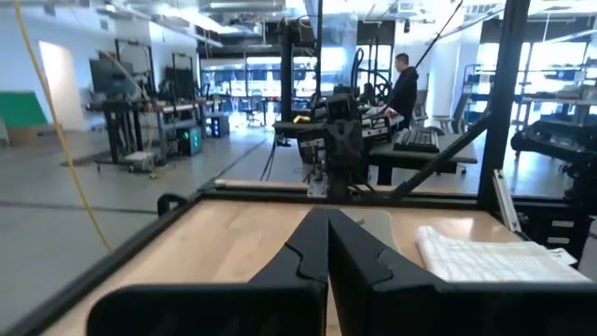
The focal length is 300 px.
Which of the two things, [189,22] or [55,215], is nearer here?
[55,215]

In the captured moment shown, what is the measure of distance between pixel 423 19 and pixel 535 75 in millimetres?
1902

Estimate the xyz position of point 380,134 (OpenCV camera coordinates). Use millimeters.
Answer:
(166, -76, 634)

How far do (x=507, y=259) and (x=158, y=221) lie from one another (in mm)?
665

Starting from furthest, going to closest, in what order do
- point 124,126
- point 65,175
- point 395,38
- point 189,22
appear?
1. point 189,22
2. point 395,38
3. point 124,126
4. point 65,175

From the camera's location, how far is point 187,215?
70.1 centimetres

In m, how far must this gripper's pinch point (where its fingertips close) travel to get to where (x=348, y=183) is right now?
0.674

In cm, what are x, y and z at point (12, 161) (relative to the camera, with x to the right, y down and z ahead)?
(-438.7, -14.0, 454.7)

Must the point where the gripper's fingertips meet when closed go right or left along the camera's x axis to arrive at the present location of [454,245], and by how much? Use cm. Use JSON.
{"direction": "right", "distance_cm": 27.2}

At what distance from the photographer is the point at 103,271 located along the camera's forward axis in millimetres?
461

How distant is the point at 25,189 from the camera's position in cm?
342.7

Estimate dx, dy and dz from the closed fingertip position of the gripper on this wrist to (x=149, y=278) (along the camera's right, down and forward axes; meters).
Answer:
(-0.246, 0.148, 0.358)

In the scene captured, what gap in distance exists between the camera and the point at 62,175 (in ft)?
12.832

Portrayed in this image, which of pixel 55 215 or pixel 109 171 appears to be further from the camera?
pixel 109 171

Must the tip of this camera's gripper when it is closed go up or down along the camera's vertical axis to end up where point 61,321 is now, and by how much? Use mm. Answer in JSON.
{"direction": "down", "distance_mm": 171}

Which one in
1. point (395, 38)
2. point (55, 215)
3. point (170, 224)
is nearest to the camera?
point (170, 224)

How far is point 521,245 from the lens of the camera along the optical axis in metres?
0.544

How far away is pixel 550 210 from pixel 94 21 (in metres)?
6.528

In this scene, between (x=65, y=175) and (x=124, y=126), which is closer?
(x=65, y=175)

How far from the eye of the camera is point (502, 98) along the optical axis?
677mm

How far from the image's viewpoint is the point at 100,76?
3779 mm

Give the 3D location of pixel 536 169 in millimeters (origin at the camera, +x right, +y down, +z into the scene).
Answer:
(2920, -21, 3697)

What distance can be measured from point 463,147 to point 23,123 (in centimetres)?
702.9

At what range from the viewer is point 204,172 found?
4.102 m

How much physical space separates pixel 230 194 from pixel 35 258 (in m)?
2.161

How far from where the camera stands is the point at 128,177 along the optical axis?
384.9 centimetres

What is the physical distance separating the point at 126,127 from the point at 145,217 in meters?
2.325
